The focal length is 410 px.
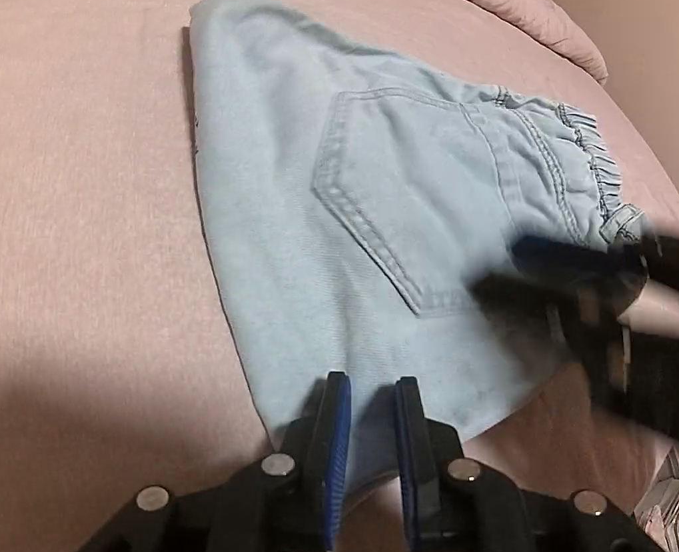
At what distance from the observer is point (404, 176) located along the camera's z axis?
0.159m

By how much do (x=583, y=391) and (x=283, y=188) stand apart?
0.502ft

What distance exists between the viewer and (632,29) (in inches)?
33.20

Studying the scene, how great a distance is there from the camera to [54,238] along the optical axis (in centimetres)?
9.3

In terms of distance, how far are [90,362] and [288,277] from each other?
0.062 m

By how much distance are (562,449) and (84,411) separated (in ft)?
0.543

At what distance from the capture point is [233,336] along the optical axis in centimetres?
10.7

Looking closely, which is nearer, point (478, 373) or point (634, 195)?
point (478, 373)

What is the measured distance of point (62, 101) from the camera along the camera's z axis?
0.375 ft

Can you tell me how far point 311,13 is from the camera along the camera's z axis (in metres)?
0.240

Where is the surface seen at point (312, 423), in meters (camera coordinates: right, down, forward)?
(-0.007, 0.034, 0.091)

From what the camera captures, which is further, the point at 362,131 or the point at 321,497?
the point at 362,131

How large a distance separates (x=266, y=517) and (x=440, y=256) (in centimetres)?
11.1

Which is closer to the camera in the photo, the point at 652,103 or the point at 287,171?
the point at 287,171

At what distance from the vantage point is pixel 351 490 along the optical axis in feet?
0.325

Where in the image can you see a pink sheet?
[12,152]

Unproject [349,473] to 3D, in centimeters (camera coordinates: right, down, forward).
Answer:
(0.2, 5.3, 10.1)

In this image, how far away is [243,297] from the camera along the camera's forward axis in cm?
11.3
